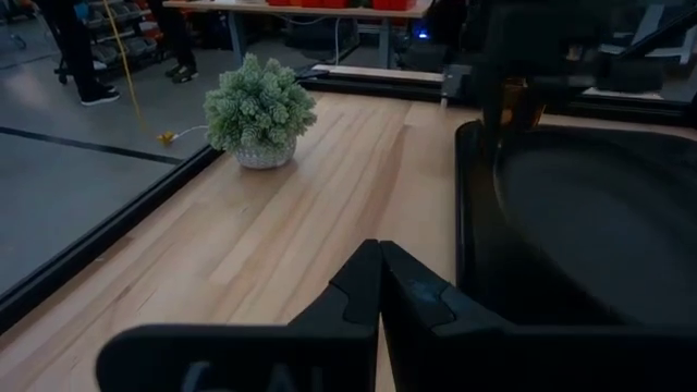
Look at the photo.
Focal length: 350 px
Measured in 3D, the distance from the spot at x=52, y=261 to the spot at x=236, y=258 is seventeen centimetres.
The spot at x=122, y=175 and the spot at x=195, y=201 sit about two hundred seven centimetres from each other.
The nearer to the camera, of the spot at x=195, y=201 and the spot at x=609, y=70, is the spot at x=609, y=70.
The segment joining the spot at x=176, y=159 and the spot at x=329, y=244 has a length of two hundred twenty-one centimetres.
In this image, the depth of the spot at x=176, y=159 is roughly two hundred twenty-seven centimetres.
